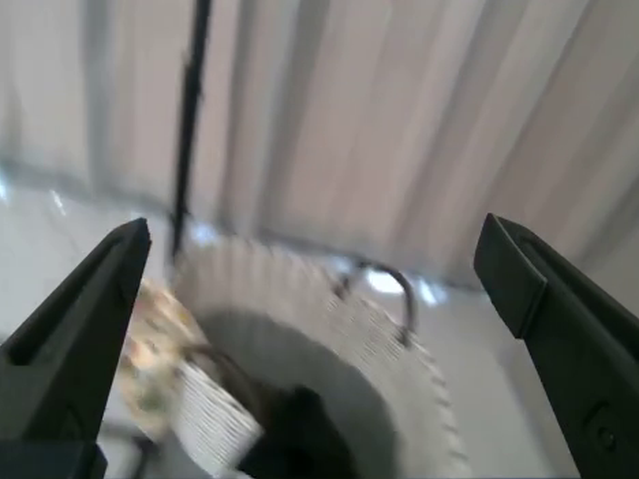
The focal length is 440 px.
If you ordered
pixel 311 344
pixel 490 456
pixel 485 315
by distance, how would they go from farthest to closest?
pixel 485 315 → pixel 490 456 → pixel 311 344

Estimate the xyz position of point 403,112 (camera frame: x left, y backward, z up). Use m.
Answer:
(-0.241, -1.316, 0.369)

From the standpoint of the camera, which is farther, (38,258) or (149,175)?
(149,175)

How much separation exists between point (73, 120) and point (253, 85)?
64.2 centimetres

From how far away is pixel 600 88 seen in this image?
1.252m

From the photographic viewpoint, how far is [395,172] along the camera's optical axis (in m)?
1.417

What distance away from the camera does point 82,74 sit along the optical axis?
1.301 metres

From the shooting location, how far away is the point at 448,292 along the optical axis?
1606 millimetres

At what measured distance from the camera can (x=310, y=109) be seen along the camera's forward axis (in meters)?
1.319

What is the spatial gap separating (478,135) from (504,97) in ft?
0.397

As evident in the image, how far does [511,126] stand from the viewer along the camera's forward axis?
129.3 cm

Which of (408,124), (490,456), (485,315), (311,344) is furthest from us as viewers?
(485,315)

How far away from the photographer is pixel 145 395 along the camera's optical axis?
500 mm

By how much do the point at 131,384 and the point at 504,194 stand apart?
126.0 centimetres

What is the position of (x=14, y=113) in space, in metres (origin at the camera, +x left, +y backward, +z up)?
(1.031, -1.407, 0.426)

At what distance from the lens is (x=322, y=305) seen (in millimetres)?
762

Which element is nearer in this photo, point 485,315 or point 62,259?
point 62,259

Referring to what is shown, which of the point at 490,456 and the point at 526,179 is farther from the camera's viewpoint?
the point at 526,179

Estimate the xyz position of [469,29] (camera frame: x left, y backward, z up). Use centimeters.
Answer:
(-38.0, -116.7, 53.8)

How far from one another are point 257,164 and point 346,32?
0.447 meters

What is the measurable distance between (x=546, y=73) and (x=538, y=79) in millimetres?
24

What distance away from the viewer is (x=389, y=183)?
144.2 cm

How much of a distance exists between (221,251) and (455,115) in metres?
0.847
